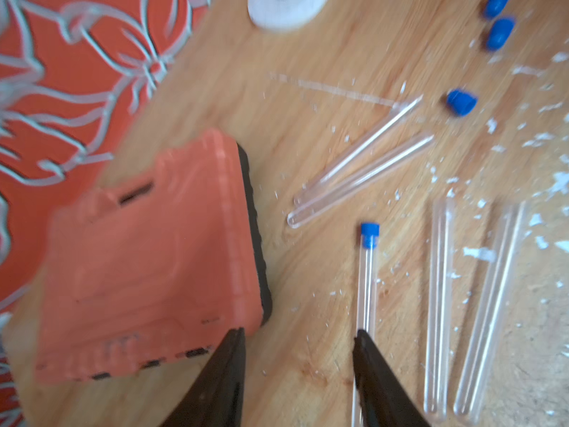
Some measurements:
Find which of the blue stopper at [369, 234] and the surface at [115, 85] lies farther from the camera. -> surface at [115, 85]
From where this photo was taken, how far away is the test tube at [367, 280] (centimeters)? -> 20.6
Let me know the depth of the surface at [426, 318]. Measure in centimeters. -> 18.2
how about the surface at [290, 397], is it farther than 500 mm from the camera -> no
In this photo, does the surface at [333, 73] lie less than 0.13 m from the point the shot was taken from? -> no
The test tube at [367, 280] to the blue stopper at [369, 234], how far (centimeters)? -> 3.8
